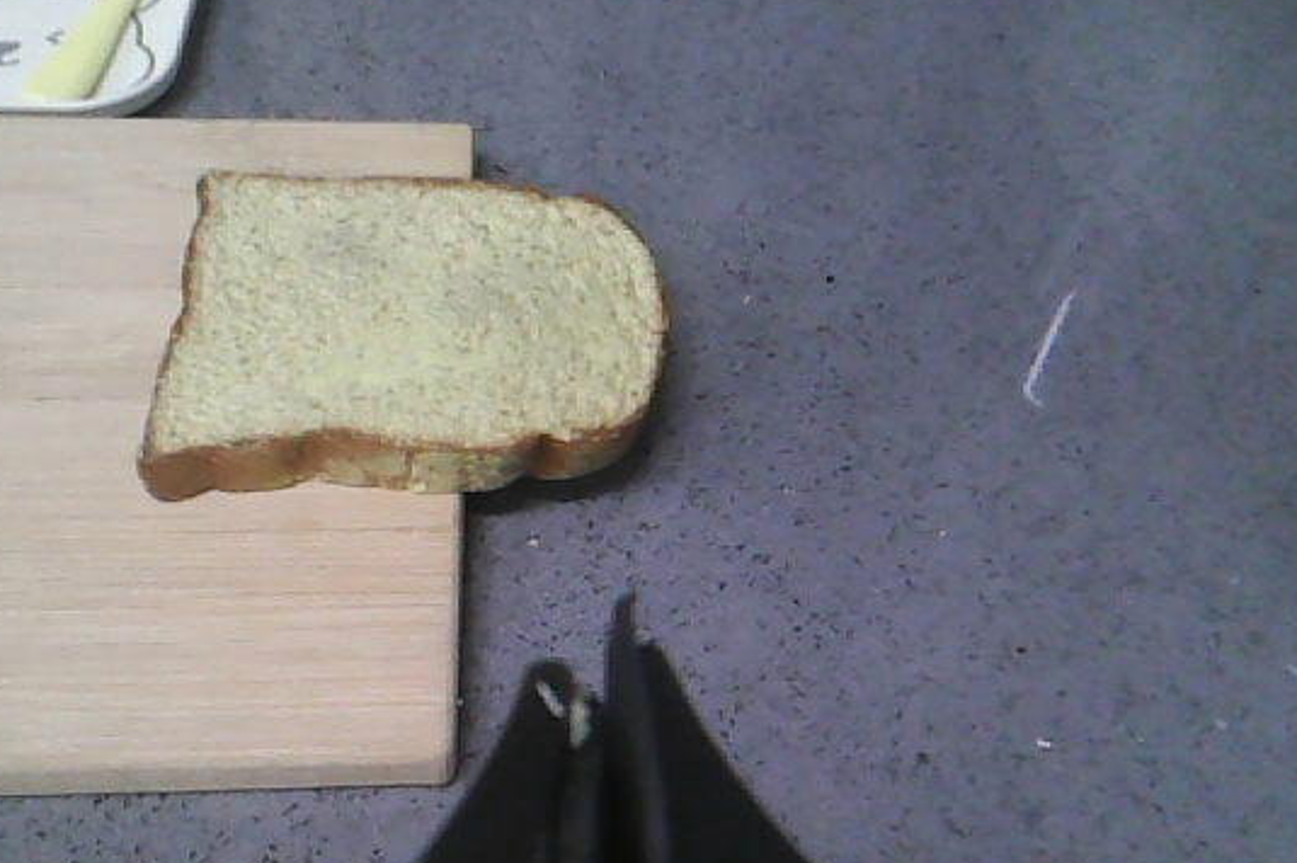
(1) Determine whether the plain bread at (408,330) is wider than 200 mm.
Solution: no
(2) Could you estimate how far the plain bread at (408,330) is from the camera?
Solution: 341 mm
